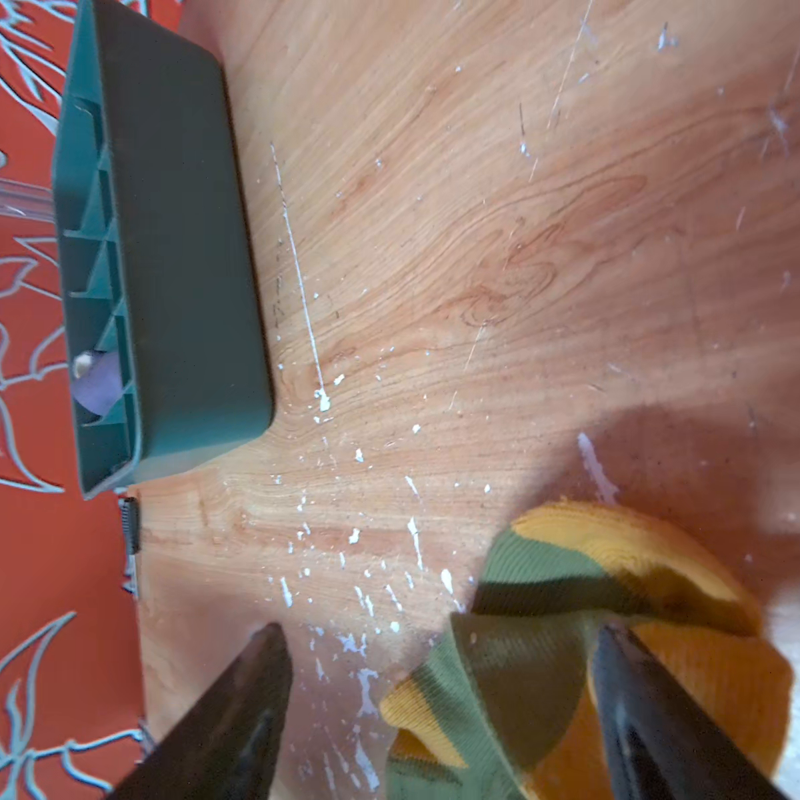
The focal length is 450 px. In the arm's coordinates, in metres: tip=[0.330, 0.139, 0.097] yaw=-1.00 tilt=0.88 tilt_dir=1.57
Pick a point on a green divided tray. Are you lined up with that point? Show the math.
Green divided tray: pixel (150, 212)
Where the gripper would land if lowered vertically: (587, 553)
Offset right in the picture ≈ -0.259 m
Offset up in the picture ≈ 0.146 m
Picture right, in the arm's axes = (cos(yaw), sin(yaw)) = (cos(-1.00), sin(-1.00)) = (0.540, -0.841)
Picture up, in the arm's axes = (-sin(yaw), cos(yaw)) = (0.841, 0.540)
Move = offset right × picture right + offset up × picture up = -0.259 × (0.540, -0.841) + 0.146 × (0.841, 0.540) = (-0.017, 0.297) m
Goal = tip + move = (0.330, 0.139) + (-0.017, 0.297) = (0.313, 0.436) m
Length of the move = √((-0.017)² + 0.297²) = 0.297 m
Lined up (within 0.02 m)? 0.297 ≥ 0.02, so no
